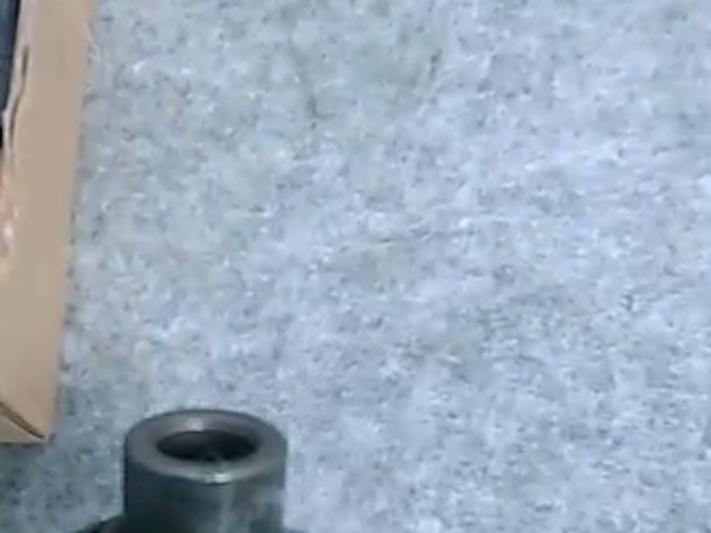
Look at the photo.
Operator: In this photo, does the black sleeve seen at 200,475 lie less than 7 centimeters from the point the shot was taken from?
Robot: nope
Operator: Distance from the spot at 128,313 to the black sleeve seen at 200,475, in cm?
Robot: about 9.7 centimeters
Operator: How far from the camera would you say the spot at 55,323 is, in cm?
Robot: about 18.4 centimeters
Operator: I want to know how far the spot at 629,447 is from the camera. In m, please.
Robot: about 0.188 meters
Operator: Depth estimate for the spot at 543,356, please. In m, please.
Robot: about 0.194 meters
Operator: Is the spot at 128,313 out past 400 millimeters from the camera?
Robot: nope
